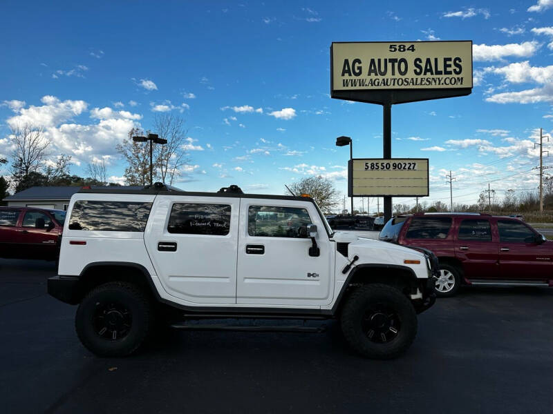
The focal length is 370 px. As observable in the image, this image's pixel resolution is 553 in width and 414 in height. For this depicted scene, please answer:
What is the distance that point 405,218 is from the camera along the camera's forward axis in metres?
8.40

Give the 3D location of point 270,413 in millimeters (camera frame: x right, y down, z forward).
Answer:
(-49, 1730, 3113)

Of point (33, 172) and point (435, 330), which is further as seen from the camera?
point (33, 172)

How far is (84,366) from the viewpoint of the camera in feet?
13.4

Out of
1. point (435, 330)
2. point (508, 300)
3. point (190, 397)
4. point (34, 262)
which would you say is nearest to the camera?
point (190, 397)

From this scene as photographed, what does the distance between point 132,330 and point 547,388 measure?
4352mm

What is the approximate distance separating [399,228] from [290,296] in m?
4.66

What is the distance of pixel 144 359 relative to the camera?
429 centimetres

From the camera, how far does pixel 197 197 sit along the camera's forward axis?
4.51 metres

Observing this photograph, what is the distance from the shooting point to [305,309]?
4.33 m

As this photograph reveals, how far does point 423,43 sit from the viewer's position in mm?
13812

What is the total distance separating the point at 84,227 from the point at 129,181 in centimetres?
2787

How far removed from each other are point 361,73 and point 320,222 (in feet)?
36.2

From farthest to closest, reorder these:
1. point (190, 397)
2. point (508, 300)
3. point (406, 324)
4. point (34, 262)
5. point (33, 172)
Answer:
point (33, 172) → point (34, 262) → point (508, 300) → point (406, 324) → point (190, 397)

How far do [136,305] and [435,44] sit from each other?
14.1 m

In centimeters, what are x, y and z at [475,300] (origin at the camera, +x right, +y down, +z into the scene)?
(404, 190, 757)

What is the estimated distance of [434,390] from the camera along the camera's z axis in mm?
3561

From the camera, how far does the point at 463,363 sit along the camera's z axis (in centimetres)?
425

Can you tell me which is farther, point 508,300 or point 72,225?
point 508,300

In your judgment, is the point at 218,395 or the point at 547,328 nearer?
the point at 218,395

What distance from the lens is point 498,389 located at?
11.8ft

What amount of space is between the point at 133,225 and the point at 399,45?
12913 mm

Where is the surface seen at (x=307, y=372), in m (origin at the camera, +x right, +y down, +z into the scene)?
(0.33, 1.77, 3.97)
